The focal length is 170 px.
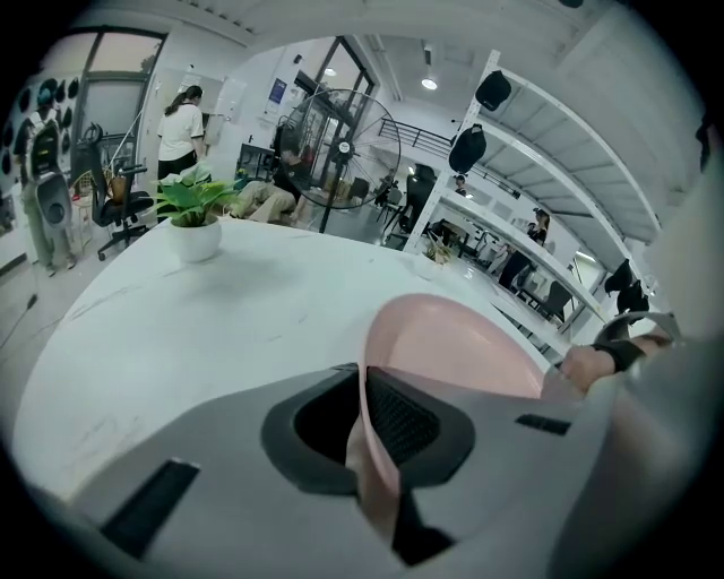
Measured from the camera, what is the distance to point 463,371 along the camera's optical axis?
152 millimetres

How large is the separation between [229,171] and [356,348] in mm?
3139

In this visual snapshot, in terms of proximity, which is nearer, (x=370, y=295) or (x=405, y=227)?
(x=370, y=295)

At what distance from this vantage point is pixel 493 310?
375 mm

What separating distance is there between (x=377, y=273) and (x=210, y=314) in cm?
23.8

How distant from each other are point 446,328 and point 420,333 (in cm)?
4.5

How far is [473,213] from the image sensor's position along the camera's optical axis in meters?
0.76

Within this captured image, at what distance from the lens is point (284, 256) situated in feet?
0.75

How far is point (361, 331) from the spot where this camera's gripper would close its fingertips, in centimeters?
5.7

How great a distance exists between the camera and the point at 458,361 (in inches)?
6.27

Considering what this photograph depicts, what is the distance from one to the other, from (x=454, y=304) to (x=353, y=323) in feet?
0.45

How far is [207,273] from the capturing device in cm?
14.5

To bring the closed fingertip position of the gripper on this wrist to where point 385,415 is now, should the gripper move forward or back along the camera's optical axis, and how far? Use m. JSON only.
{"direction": "back", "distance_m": 0.033}

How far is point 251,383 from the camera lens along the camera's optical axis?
0.295ft

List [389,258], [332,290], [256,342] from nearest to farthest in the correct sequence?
[256,342] < [332,290] < [389,258]

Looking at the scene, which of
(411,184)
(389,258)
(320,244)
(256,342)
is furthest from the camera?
(411,184)

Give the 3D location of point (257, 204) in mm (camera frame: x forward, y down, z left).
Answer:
(1748, -972, 1224)

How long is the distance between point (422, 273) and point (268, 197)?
2.07 m

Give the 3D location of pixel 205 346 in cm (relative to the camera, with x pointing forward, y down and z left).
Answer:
(9.3, 4.4, 11.0)

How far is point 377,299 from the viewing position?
0.23 m

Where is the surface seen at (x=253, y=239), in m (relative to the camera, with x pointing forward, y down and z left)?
(0.234, -0.071, 0.163)

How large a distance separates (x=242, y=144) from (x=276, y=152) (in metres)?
0.73

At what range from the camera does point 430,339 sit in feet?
0.57

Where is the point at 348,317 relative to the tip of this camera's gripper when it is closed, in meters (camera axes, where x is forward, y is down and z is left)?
(0.067, -0.019, 0.019)

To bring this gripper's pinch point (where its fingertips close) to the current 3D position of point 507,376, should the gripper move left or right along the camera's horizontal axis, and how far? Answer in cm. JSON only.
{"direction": "right", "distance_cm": 16.9}

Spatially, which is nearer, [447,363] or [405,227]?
[447,363]
